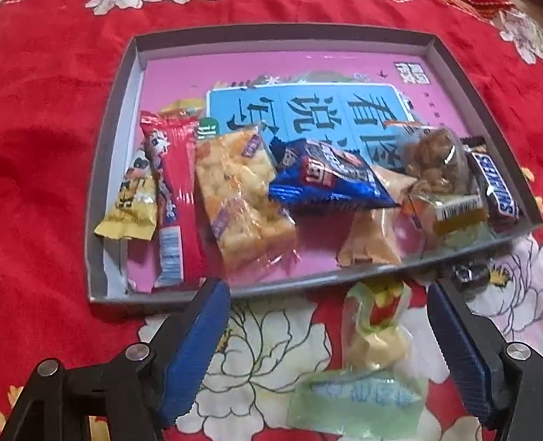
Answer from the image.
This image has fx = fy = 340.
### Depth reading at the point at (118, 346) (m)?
0.170 meters

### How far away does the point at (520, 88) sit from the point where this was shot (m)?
0.304 meters

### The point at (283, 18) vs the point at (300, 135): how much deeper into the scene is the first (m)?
0.062 meters

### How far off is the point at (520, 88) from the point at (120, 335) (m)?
0.460 meters

